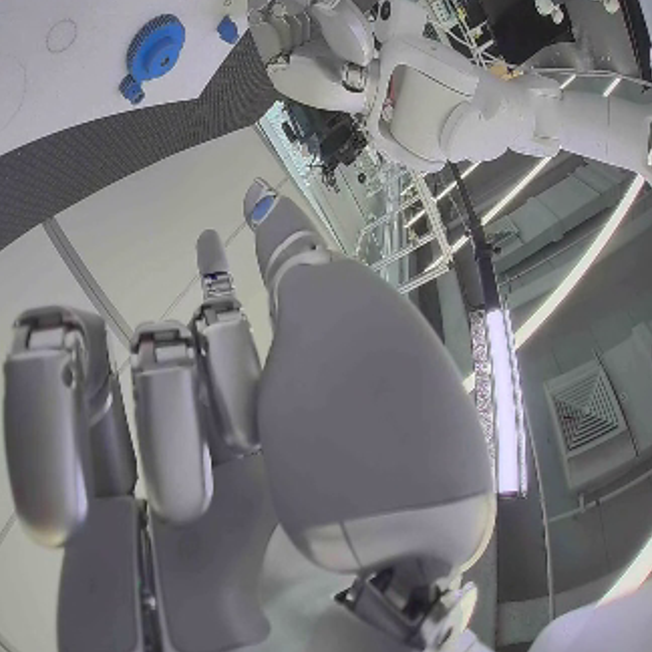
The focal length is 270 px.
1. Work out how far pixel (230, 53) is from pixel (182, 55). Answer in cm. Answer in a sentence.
The vector from pixel (230, 53) to pixel (182, 55) has a length of 10.1 centimetres.
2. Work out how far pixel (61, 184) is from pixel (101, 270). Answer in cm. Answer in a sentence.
The vector from pixel (61, 184) to pixel (101, 270) has a length of 55.8 centimetres.
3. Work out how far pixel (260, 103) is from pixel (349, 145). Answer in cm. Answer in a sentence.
The vector from pixel (260, 103) to pixel (349, 145) has a length of 172.0 centimetres.
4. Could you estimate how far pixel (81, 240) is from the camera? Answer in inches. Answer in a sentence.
The z-distance from the camera to pixel (81, 240) is 22.5 inches.
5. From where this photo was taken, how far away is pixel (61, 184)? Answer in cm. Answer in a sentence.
Looking through the camera, pixel (61, 184) is about 20.3 centimetres away.
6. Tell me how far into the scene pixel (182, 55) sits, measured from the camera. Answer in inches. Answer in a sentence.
The camera is separated from pixel (182, 55) by 8.4 inches.
